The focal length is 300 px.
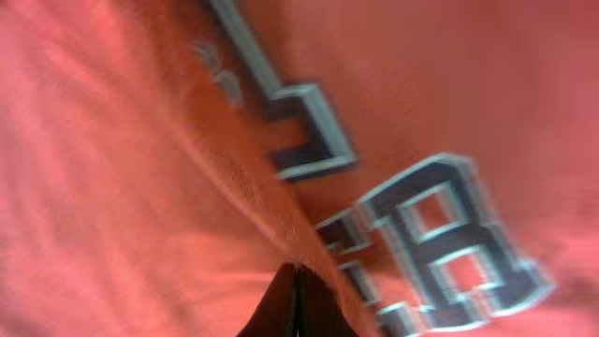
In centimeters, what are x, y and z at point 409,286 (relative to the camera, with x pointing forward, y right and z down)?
(10.0, 3.7, 4.0)

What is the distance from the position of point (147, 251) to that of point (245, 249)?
0.125 feet

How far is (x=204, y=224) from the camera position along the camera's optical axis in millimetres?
106

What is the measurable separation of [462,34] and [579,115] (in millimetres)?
40

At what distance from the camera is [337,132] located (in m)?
0.096

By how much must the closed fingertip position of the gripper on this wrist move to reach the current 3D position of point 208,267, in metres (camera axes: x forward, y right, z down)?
(0.014, -0.031, 0.001)

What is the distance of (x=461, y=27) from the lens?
0.087m

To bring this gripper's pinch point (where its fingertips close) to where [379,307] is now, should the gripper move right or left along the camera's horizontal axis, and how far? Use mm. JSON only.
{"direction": "right", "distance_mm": 28}

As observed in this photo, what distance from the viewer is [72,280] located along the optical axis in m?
0.117

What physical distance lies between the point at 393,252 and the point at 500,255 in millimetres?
32

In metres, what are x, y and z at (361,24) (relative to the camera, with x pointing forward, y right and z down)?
(0.091, 0.020, -0.043)

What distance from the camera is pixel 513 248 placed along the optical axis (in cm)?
9.3

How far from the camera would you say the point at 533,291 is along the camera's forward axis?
0.306 feet

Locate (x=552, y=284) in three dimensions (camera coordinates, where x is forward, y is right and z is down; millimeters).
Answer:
(92, 78, 36)

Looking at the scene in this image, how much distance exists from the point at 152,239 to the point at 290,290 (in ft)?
0.208

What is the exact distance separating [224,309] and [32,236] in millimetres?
82

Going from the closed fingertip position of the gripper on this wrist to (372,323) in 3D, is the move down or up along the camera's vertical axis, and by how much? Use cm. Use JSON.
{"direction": "down", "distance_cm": 1.9}

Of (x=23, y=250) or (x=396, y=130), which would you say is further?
(x=23, y=250)

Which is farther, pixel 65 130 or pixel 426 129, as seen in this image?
pixel 65 130

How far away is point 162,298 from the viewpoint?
112mm

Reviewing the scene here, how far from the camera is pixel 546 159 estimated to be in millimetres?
88

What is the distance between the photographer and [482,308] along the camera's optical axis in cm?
9.7

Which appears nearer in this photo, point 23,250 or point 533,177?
point 533,177

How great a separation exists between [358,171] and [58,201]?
0.114 metres

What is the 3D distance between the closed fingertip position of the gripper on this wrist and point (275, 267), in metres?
0.011
